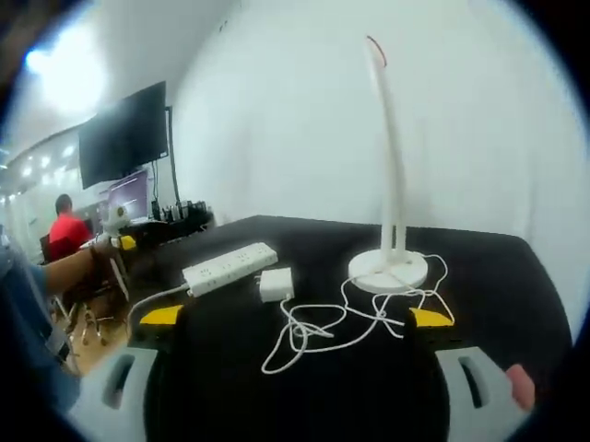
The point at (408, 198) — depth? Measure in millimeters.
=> Roughly 525mm from the viewpoint.
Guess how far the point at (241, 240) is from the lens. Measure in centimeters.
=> The depth is 61.8cm.
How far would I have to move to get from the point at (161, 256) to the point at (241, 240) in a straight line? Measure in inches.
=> roughly 11.9in
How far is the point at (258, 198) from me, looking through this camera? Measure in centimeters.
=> Around 103.3cm.
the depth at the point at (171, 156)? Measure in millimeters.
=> About 2212mm.
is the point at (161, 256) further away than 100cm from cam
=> no
